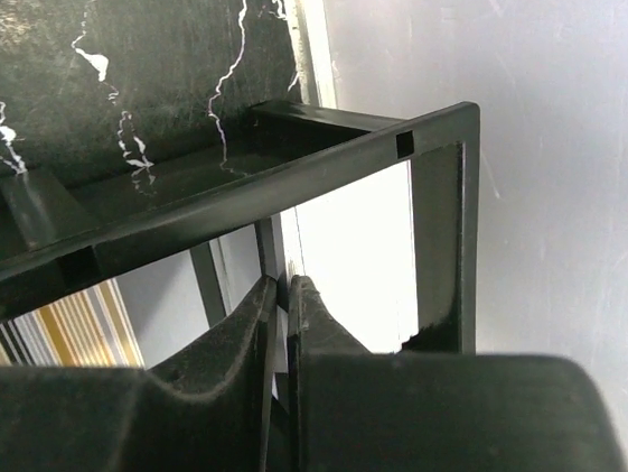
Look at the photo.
(1) Who is nearer to the camera, the point at (141, 153) or the point at (441, 406)?
Solution: point at (441, 406)
(2) What distance separates the point at (615, 103) from the camera, in inches? Digits only.
Solution: 5.8
(3) Please compute the straight-line distance between the point at (602, 234) and the point at (441, 406). In inches, please. Digits only.
Solution: 6.4
(4) Would the point at (344, 412) be farther from the viewpoint than the point at (602, 234)?
Solution: No.
(5) I need the actual distance from the point at (344, 412) to the point at (326, 174), not the on-screen one. In inches, please. Digits only.
Solution: 3.9
